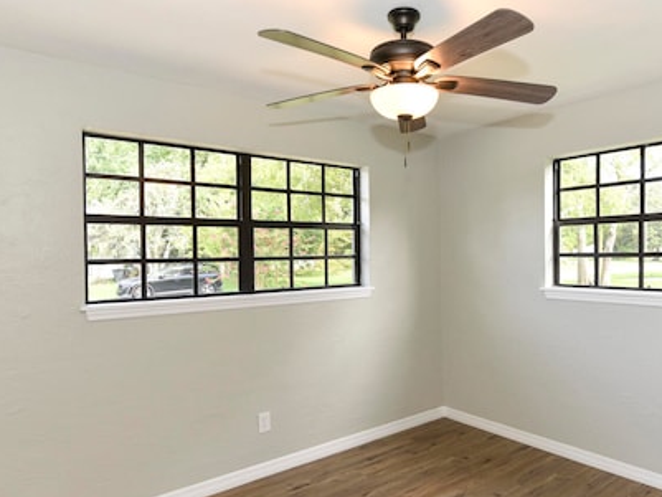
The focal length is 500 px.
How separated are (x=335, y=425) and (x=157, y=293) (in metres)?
1.59

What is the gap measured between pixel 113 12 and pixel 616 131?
288cm

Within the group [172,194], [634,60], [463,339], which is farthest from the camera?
[463,339]

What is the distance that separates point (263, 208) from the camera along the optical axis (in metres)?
3.50

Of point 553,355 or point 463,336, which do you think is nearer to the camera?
point 553,355

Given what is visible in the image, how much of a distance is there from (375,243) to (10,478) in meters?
2.61

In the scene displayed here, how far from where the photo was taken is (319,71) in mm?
2859

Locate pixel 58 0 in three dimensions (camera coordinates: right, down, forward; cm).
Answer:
(-107, -98, 219)

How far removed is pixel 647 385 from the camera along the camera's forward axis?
2936mm

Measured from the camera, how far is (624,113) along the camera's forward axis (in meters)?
3.06

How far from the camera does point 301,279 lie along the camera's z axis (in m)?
3.67

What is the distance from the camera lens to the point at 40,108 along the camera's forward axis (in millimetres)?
2757

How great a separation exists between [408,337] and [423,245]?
31.4 inches

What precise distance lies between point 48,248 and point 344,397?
2135mm

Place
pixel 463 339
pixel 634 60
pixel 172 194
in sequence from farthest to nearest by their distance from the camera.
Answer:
1. pixel 463 339
2. pixel 172 194
3. pixel 634 60

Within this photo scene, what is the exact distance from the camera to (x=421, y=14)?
7.06 feet

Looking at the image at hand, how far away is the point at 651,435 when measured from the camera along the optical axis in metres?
2.91

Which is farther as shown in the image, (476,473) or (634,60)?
(476,473)

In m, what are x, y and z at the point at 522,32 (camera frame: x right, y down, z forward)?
(0.64, -0.72, 1.64)

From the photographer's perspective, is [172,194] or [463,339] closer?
[172,194]

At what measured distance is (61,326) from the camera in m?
2.78

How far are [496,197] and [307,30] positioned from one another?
2154mm

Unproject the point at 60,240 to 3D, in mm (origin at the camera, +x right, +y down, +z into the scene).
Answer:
(-1381, -36, 2789)
